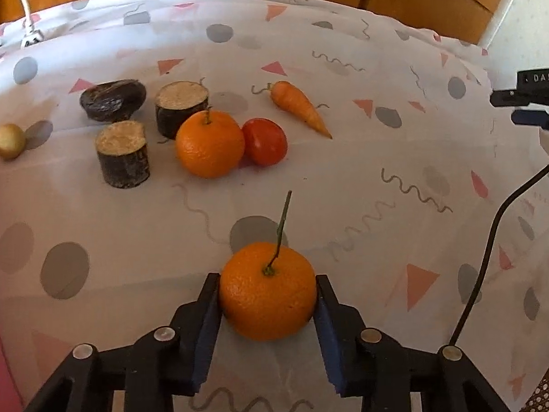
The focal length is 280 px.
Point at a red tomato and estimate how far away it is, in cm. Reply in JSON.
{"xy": [265, 142], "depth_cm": 15.9}
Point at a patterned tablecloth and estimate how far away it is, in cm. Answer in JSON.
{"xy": [359, 187], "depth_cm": 18.1}
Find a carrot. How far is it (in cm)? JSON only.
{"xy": [299, 106], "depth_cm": 20.4}
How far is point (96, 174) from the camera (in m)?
0.147
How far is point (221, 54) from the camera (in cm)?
25.0
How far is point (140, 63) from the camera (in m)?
0.221
